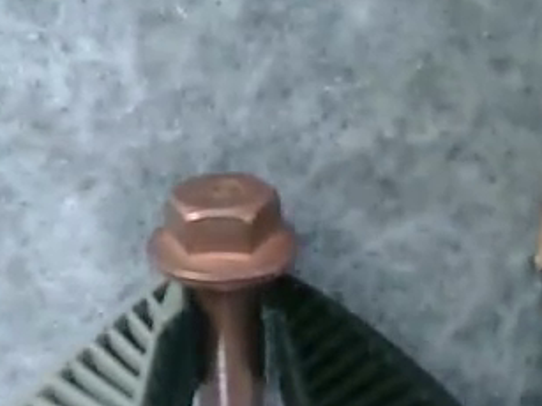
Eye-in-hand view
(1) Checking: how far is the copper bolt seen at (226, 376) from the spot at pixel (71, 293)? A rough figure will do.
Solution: 3 centimetres.
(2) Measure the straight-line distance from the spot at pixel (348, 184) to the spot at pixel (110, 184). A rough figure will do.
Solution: 4 centimetres.
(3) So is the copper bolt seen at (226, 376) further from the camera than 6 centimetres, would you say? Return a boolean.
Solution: True
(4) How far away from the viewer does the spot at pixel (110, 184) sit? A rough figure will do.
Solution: 12 centimetres.
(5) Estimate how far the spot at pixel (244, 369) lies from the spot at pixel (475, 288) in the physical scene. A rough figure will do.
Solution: 4 centimetres.
